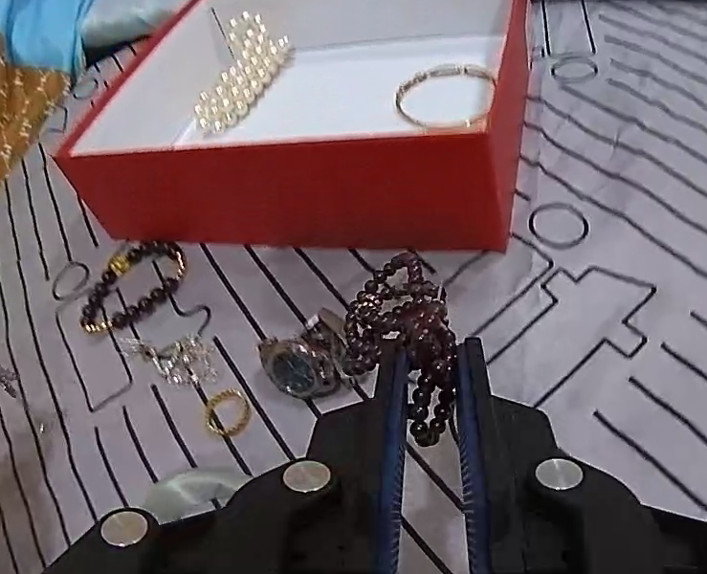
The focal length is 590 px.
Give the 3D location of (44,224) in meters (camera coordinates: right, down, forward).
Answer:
(-0.210, -0.036, 0.362)

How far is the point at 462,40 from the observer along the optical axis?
0.350 m

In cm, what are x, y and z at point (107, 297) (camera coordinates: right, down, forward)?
(-13.5, 0.8, 30.7)

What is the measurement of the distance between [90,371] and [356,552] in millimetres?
244

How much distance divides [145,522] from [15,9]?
62.5 centimetres

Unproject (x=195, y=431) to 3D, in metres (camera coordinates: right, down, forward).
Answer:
(-0.068, 0.062, 0.242)

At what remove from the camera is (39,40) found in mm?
497

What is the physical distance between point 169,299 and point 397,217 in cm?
12.5

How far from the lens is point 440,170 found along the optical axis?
21.3 centimetres

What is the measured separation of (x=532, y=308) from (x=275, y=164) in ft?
0.385

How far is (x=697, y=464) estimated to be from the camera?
16.9 cm

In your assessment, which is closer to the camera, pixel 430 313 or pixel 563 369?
pixel 430 313

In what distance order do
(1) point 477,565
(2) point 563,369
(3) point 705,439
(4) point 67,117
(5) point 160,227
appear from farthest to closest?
1. (4) point 67,117
2. (5) point 160,227
3. (2) point 563,369
4. (3) point 705,439
5. (1) point 477,565

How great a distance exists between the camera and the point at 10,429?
0.888 ft

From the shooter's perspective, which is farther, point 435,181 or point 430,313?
point 435,181

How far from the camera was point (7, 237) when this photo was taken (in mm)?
367

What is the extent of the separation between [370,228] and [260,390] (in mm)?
83

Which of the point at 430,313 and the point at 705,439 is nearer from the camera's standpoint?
the point at 430,313

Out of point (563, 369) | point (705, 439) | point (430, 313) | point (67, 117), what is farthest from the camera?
point (67, 117)

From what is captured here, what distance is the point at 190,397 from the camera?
25.2 cm

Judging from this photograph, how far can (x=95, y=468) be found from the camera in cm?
24.3

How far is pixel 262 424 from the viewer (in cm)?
23.5

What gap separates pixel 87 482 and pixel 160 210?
0.138 m
